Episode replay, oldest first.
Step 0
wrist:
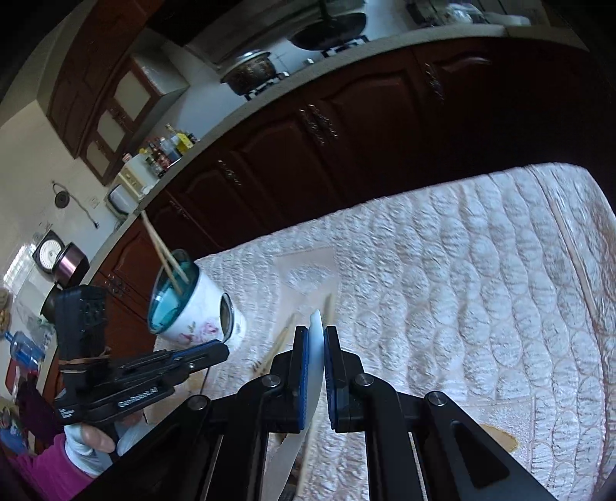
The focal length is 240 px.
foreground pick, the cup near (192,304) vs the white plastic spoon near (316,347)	white plastic spoon
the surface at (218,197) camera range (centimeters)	99
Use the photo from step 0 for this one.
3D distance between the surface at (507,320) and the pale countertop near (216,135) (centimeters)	96
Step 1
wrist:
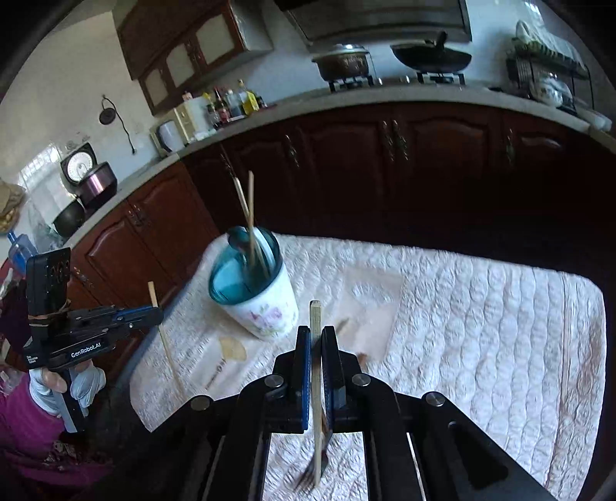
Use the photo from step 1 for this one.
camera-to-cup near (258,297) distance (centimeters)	29
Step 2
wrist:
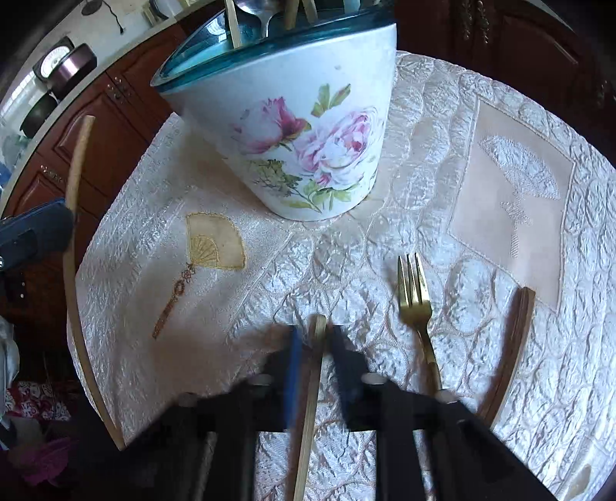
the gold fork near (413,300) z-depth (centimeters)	12
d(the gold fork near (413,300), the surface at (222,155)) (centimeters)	12
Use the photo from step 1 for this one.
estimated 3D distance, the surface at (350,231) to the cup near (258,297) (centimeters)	86
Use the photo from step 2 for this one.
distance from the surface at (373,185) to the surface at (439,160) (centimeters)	6
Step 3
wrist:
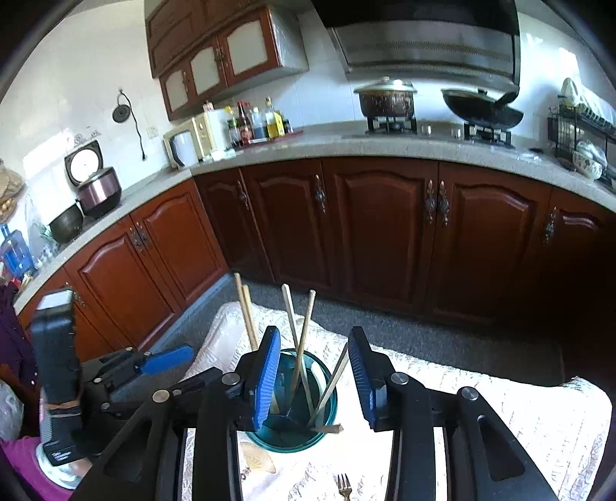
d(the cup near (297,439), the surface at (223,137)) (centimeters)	147
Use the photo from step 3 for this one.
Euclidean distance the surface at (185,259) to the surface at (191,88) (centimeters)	111
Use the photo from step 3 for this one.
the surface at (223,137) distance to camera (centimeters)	118
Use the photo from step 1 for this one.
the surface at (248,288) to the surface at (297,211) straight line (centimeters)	83
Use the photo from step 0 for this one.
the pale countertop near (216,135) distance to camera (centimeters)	73
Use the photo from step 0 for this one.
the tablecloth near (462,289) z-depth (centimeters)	20
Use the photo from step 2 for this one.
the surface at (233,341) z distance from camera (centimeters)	13
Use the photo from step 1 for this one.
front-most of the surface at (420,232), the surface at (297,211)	surface at (420,232)
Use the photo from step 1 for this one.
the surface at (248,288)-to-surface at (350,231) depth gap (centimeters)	71
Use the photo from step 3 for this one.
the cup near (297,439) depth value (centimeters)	22
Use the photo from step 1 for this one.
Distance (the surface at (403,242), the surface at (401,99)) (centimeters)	61
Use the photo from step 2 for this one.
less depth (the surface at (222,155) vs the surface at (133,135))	surface at (222,155)
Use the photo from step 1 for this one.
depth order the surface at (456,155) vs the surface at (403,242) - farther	surface at (403,242)
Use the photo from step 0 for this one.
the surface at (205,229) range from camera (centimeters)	115
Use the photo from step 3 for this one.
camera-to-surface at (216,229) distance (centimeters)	130
